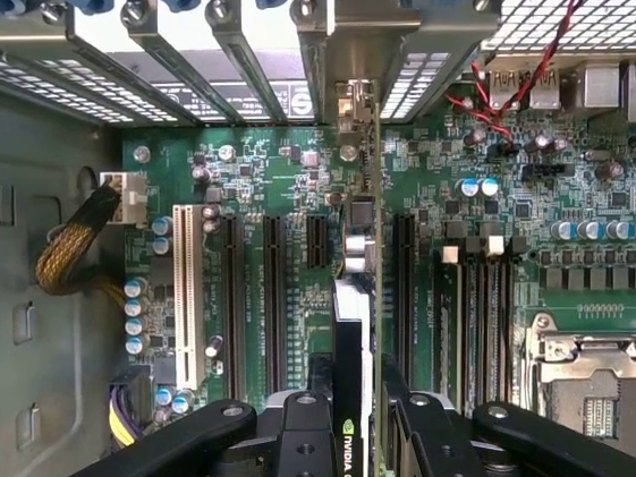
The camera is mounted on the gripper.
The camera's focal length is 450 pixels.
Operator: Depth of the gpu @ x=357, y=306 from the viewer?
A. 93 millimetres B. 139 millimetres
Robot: B. 139 millimetres
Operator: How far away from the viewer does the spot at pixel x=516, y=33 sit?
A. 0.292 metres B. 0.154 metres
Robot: B. 0.154 metres
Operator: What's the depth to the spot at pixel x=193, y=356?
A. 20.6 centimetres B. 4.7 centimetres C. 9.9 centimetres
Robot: A. 20.6 centimetres
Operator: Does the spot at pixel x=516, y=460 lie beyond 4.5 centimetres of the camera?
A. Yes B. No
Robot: A. Yes
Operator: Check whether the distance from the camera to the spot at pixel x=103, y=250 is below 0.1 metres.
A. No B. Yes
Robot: A. No
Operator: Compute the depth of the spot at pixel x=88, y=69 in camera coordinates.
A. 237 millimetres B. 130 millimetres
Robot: B. 130 millimetres
